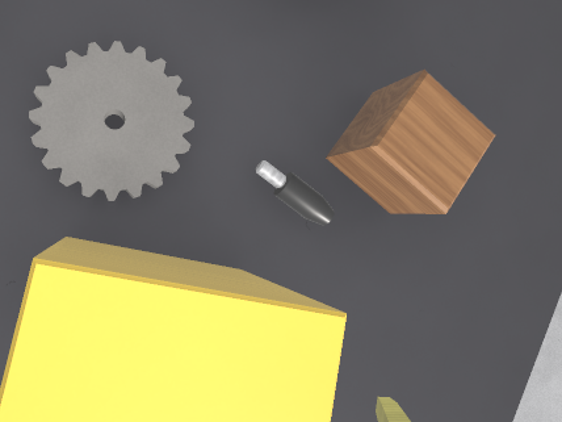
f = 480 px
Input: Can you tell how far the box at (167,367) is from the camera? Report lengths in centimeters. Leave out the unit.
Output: 8.6
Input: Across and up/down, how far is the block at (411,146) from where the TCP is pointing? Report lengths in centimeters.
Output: right 6.9, up 2.6
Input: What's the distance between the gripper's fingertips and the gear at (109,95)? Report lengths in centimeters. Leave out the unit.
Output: 9.8
